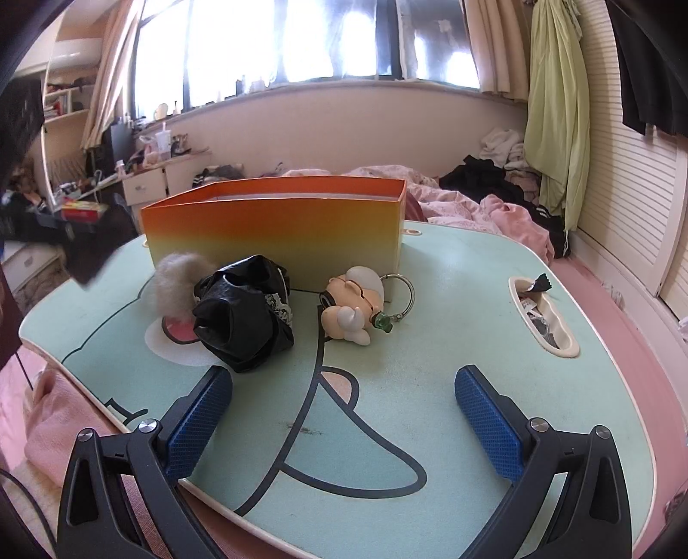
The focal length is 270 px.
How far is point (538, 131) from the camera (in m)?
0.70
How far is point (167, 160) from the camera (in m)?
1.04
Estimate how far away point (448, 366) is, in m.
0.13
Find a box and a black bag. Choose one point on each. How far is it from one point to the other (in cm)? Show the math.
Box: pixel (318, 225), depth: about 16.5 cm
Black bag: pixel (242, 313), depth: about 11.2 cm
Difference in the image plane: about 6.0 cm
Depth difference = 16.5 - 11.2 = 5.3 cm
Distance = sqrt(difference in the image plane^2 + depth difference^2) = sqrt(6.0^2 + 5.3^2) = 8.0 cm
